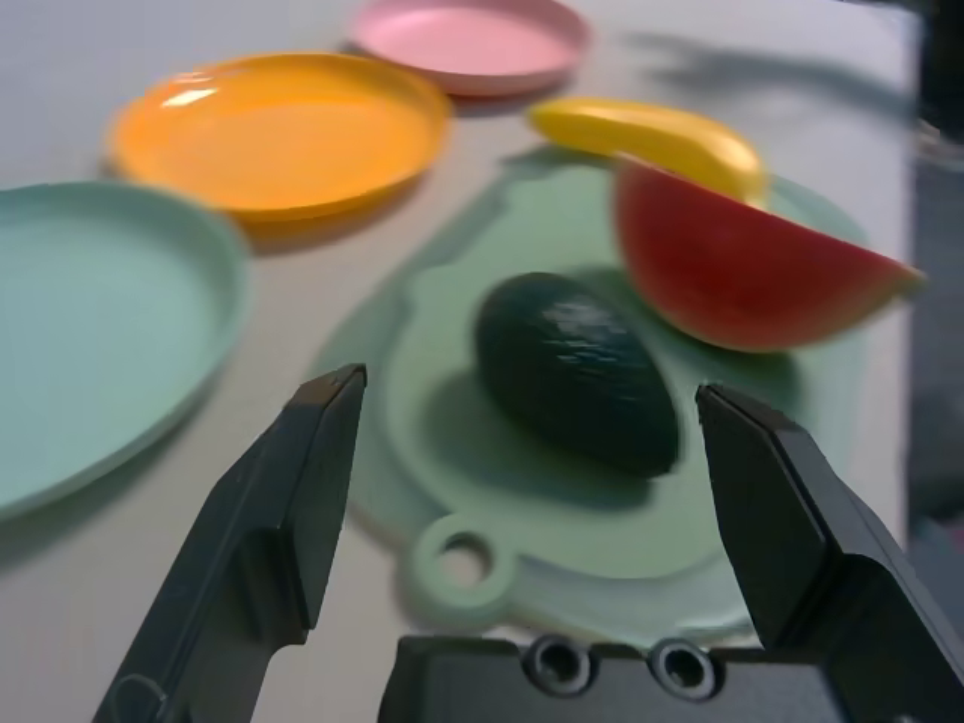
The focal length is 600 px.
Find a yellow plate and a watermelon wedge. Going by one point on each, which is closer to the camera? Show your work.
Yellow plate: at (295, 134), depth ≈ 38.8 cm
Watermelon wedge: at (744, 279), depth ≈ 23.3 cm
Comparison: 23.3 < 38.8
Closer to the camera: watermelon wedge
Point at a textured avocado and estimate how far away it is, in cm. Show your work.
Position in the image: (564, 365)
Edge pixels: (483, 309), (678, 439)
Apparent size = √((678 - 483)² + (439 - 309)²) = 234 px
Real size ≈ 7.9 cm
Depth = focal length × real size / apparent size = 600 × 7.9 / 234 = 20.3 cm
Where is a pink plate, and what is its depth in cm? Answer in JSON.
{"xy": [473, 45], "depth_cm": 49.7}
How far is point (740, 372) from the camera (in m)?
0.260
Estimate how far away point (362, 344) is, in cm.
27.1
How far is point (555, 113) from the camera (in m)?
0.371
